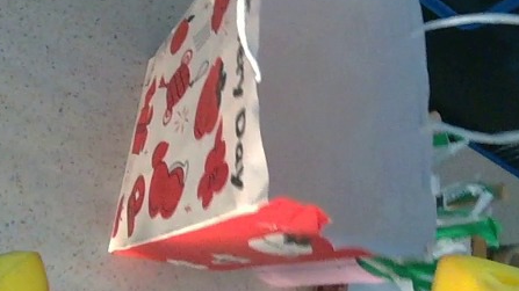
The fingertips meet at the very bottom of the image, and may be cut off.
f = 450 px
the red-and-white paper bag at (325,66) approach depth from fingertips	8.2in
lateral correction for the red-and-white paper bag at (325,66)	right by 2.2in
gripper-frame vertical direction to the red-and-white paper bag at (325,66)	down
